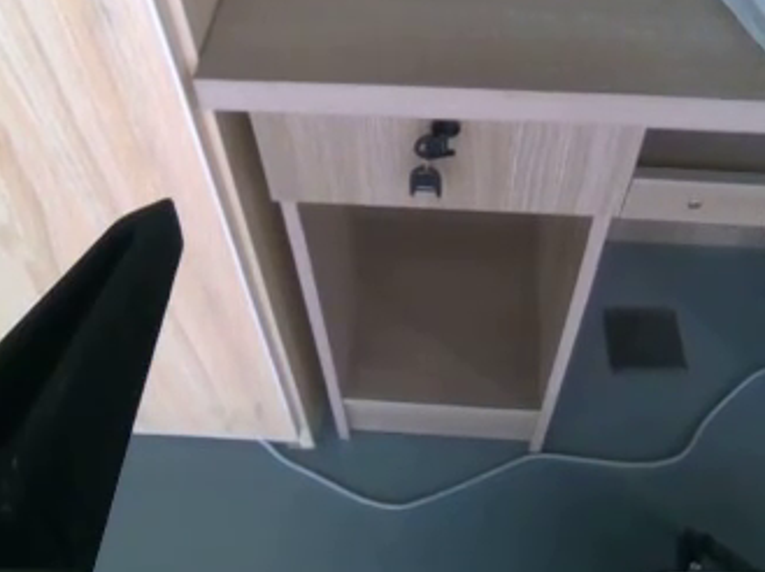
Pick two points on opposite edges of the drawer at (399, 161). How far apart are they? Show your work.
Actual span ≈ 29.3 cm
Edges: (264, 156), (631, 172)
Apparent span = sqrt((631 - 264)^2 + (172 - 156)^2) = 367 px
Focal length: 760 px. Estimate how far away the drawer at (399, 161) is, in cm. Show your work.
Distance from the camera = focal length * actual span / apparent span = 760 * 29.3 / 367 = 60.7 cm
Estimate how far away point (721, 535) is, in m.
1.041
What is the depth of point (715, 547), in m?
1.019
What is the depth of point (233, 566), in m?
1.021
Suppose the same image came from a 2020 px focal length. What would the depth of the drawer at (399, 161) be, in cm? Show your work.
Distance from the camera = focal length * actual span / apparent span = 2020 * 29.3 / 367 = 161.3 cm
